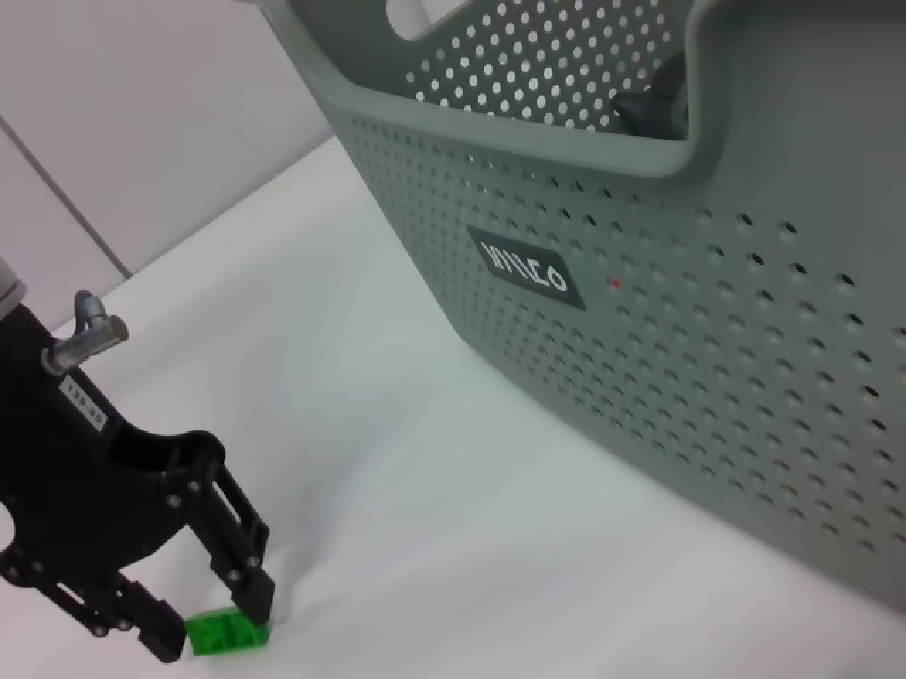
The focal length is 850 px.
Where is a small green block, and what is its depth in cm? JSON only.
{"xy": [228, 631], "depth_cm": 34.5}
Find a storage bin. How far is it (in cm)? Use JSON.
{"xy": [735, 324], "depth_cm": 19.9}
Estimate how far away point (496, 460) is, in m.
0.365
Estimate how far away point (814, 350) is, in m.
0.184
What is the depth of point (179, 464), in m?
0.306
